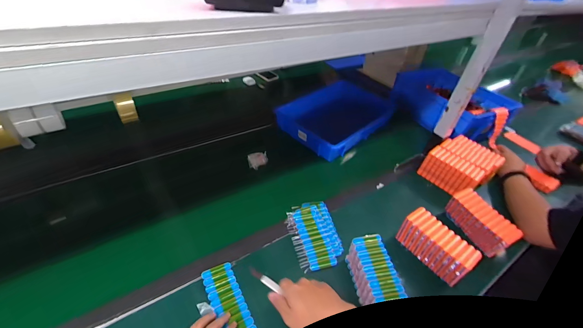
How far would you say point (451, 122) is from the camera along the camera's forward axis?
90.3 cm

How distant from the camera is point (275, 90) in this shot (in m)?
1.45

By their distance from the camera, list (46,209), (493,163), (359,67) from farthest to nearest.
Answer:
(359,67) > (493,163) > (46,209)

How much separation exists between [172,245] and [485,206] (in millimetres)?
849

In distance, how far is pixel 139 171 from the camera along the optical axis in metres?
0.71

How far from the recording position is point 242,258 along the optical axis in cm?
61.8

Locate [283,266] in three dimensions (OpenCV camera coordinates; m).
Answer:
(-0.019, 0.227, 0.602)

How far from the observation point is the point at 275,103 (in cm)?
144.3

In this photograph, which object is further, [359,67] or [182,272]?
[359,67]

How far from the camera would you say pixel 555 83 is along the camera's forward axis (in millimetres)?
1849

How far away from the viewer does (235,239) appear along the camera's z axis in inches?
33.39

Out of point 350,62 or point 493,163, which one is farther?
point 350,62

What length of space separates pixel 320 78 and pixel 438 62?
0.67m

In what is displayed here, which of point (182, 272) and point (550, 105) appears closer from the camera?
point (182, 272)

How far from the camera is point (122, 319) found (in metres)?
0.48

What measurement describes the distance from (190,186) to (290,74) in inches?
42.68

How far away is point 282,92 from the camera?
60.96 inches

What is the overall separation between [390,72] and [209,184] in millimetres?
1113

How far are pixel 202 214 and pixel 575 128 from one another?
64.66 inches

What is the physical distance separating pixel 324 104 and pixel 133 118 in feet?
2.79

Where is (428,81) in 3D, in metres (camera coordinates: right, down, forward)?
(0.670, -0.406, 1.325)

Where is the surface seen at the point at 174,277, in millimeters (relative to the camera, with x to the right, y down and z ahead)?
(-261, 253, 603)

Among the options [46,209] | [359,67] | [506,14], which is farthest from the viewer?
[359,67]
